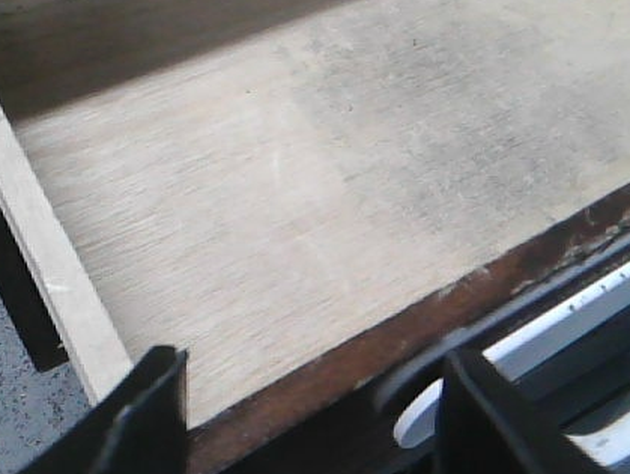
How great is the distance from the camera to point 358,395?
5.81 inches

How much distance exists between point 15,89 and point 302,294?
0.130 metres

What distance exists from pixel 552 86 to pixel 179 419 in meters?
0.231

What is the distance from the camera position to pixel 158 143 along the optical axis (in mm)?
256

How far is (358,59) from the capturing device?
0.289 metres

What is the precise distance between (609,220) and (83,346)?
0.395 feet

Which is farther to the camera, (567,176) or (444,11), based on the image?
(444,11)

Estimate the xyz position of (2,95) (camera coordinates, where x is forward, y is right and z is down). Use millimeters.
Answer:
(261, -110, -50)

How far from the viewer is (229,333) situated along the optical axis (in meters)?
0.216

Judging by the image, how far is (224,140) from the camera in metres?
0.258

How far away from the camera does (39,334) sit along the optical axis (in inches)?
12.77

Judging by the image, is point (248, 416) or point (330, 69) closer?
point (248, 416)

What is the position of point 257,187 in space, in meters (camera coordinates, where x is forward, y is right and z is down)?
(0.247, -0.019, -0.017)

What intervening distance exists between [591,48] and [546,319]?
171 mm

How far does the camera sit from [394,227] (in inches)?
9.49

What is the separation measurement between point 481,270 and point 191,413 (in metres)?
0.090

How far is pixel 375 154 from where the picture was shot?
0.259 m

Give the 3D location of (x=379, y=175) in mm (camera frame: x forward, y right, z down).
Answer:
(254, 22, -21)

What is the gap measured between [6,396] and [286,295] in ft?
0.584

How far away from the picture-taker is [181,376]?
0.340 ft

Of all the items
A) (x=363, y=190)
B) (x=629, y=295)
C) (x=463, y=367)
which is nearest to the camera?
(x=463, y=367)

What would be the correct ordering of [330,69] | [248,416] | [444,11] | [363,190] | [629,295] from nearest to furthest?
1. [248,416]
2. [629,295]
3. [363,190]
4. [330,69]
5. [444,11]

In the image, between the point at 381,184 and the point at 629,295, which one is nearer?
the point at 629,295
